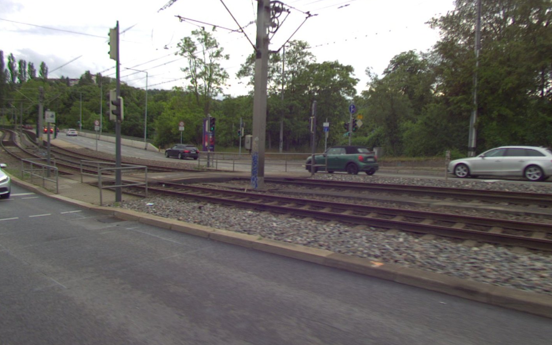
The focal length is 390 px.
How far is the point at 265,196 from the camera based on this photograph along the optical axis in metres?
12.6

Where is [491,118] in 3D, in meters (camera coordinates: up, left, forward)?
(3.09, -12.72, 22.35)

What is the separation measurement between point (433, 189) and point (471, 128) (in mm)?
12108

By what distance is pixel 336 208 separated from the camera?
9.74m

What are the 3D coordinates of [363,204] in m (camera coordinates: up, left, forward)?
(-0.80, -2.30, 10.13)

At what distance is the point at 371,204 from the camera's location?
10.1 m

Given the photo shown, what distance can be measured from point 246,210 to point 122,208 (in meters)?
3.61

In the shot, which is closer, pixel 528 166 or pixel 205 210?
pixel 205 210

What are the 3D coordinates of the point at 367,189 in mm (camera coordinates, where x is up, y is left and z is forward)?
(-511, -2814, 11904)

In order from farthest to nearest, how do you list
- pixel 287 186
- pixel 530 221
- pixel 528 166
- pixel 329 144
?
pixel 329 144, pixel 528 166, pixel 287 186, pixel 530 221

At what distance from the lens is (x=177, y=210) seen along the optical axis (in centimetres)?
989

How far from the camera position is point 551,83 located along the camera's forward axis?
20065mm

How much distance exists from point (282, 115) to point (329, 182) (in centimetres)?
3181

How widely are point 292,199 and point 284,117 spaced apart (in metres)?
38.8

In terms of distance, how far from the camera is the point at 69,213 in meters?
10.6

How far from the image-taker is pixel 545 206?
8.67m

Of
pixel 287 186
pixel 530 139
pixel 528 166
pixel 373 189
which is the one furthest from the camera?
pixel 530 139

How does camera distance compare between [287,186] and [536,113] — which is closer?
[287,186]

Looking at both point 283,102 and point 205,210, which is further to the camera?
point 283,102

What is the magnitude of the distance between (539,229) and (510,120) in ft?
61.2

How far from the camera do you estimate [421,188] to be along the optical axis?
1227 centimetres

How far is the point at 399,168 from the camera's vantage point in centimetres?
1772

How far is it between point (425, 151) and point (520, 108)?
5998 mm
